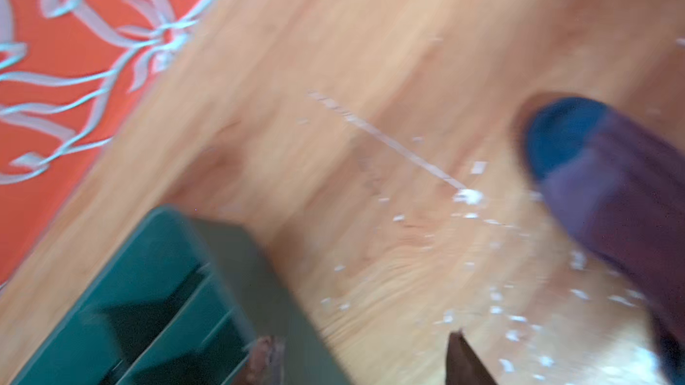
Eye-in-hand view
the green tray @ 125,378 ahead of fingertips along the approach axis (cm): 9
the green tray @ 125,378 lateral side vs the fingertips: left
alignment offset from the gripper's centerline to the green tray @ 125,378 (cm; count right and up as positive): (-17, -15)
